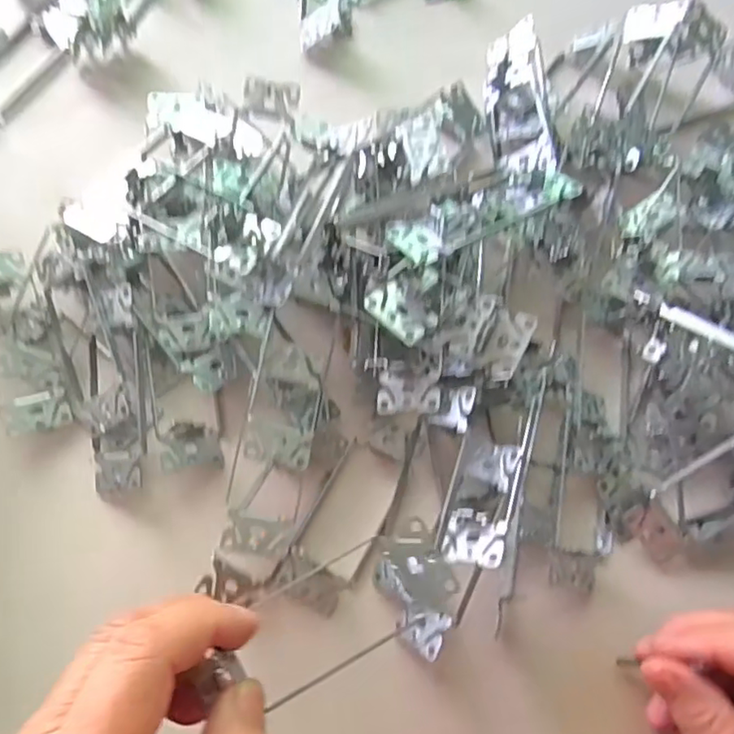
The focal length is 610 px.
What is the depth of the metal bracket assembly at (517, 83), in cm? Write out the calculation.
Endpoints: (522, 17), (547, 169)
Actual size ~ 9.4 cm
Size in pixels = sqrt((547 - 522)**2 + (169 - 17)**2) = 154 px
Distance from the camera = focal length * actual size / size in pixels = 610 * 9.4 / 154 = 37.2 cm
